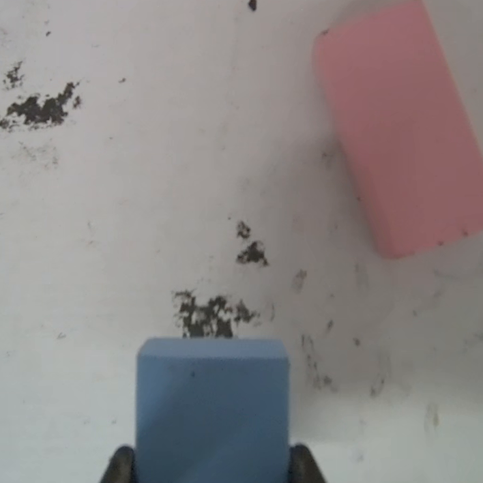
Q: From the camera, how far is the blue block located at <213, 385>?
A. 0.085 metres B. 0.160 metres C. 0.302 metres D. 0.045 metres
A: A.
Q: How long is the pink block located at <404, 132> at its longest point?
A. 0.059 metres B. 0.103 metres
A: A.
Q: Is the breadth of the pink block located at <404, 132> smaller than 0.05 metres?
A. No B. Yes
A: B.
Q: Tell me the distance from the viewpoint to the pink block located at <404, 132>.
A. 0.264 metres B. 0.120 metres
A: B.
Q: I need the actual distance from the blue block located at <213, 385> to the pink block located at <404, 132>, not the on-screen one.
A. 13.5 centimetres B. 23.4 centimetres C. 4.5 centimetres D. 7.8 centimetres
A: D.
